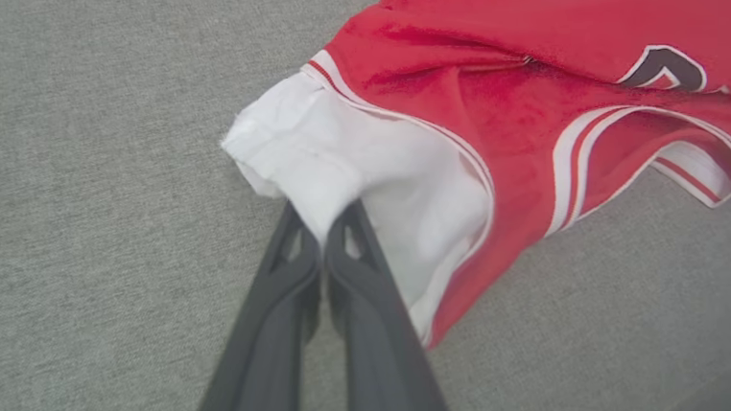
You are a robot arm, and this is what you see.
**Question:** What's the camera depth reading for the point at (39, 315)? Give it in meters. Round it.
**Answer:** 0.17

**Question:** What's the camera depth reading for the point at (21, 406)? Give it in meters. Round it.
**Answer:** 0.16

**Question:** What's the camera depth reading for the point at (512, 10)? Give it in meters. Round it.
**Answer:** 0.26

**Question:** What's the camera depth reading for the point at (103, 142)? Give it in meters. Round it.
**Answer:** 0.20

**Question:** What's the camera depth reading for the point at (36, 79)? Give it in meters. Round it.
**Answer:** 0.21

**Question:** What's the camera depth reading for the point at (648, 343)? Give it in meters. Round it.
**Answer:** 0.23

